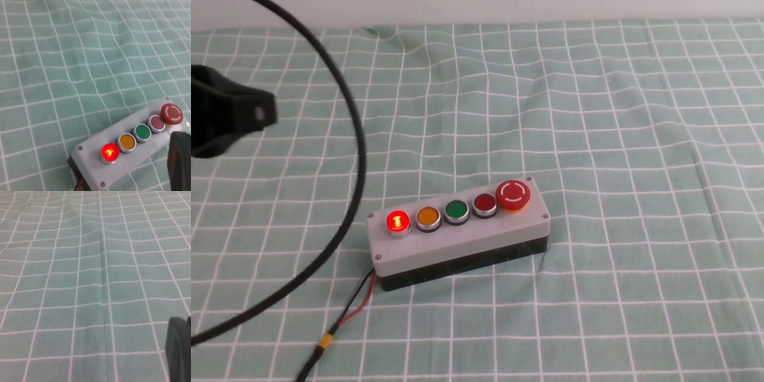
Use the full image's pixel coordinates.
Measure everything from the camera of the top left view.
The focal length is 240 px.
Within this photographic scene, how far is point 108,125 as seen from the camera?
1.437ft

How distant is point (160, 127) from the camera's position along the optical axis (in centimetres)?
37.7

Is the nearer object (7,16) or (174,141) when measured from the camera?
(174,141)

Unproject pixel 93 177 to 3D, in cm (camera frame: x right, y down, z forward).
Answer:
(-0.2, 11.0, 31.9)

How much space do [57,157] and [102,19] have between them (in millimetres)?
352

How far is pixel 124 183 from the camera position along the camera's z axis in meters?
0.392

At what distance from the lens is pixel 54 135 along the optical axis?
1.317ft

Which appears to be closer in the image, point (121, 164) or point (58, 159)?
point (121, 164)

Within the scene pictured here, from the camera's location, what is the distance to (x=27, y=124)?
0.400 m

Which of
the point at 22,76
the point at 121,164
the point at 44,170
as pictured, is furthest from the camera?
the point at 22,76

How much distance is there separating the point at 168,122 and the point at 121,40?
25.5 centimetres

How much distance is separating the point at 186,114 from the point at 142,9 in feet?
1.034

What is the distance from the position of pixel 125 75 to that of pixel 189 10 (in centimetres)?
35.0

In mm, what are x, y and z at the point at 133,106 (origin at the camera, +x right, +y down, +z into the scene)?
(74, 22, 474)

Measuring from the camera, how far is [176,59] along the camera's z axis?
0.581 meters

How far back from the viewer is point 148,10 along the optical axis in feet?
2.144

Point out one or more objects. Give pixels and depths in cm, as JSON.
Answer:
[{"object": "box", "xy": [141, 154], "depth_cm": 35.6}]

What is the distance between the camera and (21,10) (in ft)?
1.742
